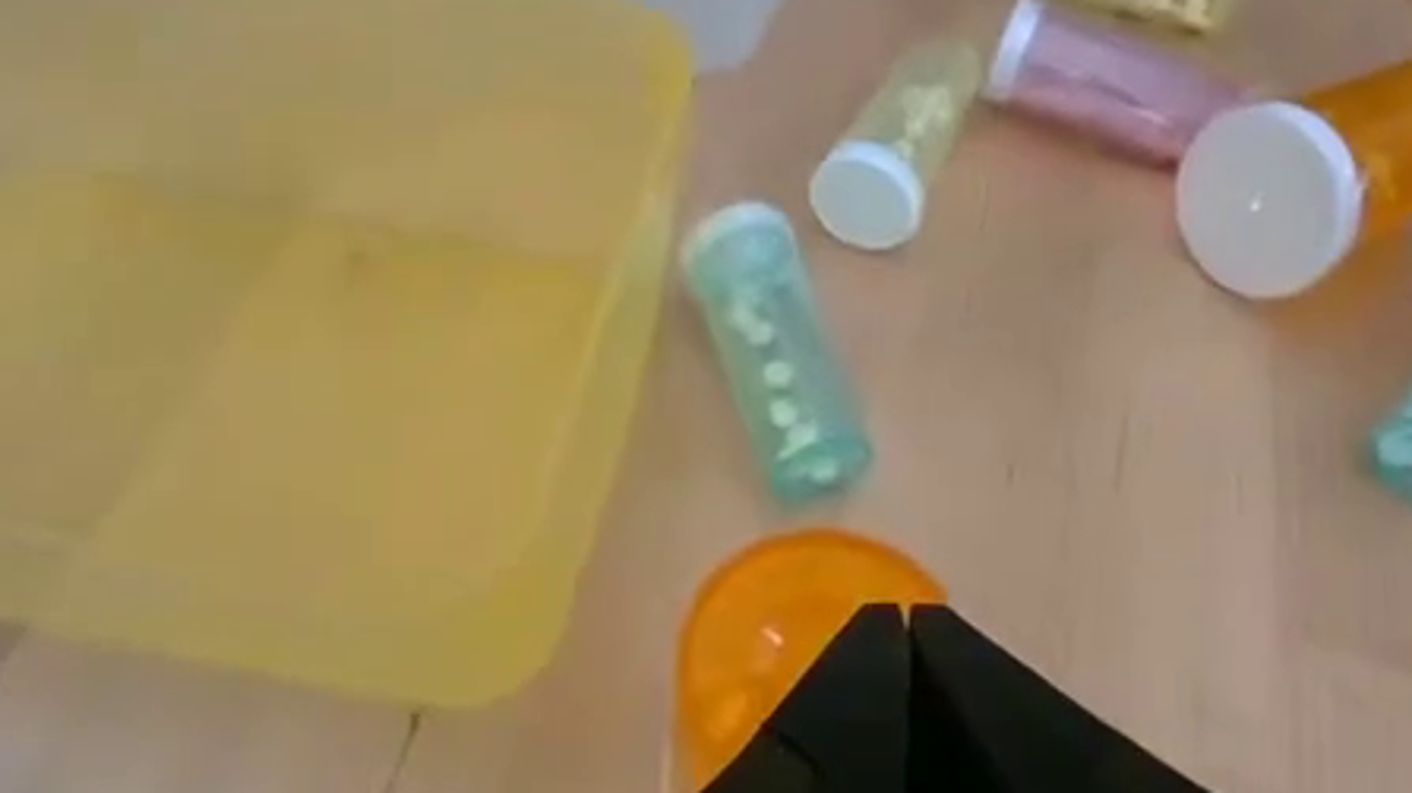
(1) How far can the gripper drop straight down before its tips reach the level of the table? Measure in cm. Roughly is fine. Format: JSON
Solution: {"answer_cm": 9}
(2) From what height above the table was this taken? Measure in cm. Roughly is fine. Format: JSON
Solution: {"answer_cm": 19}
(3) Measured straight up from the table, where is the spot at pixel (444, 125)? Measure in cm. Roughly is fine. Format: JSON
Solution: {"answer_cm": 4}
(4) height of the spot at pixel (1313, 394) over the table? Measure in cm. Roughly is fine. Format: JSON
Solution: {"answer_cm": 0}
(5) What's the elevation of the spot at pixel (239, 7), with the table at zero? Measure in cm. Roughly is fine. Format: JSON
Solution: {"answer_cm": 6}
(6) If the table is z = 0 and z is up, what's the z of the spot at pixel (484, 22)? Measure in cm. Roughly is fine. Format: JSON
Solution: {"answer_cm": 6}
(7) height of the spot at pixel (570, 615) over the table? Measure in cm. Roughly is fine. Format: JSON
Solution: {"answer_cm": 0}
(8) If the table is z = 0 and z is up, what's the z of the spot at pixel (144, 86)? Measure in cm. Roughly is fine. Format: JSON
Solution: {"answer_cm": 3}
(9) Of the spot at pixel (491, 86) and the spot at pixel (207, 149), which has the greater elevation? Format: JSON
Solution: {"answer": "spot at pixel (491, 86)"}
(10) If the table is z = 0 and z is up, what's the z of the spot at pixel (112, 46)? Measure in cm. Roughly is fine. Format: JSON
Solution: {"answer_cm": 4}
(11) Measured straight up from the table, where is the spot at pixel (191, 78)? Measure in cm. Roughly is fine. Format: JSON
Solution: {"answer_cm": 4}
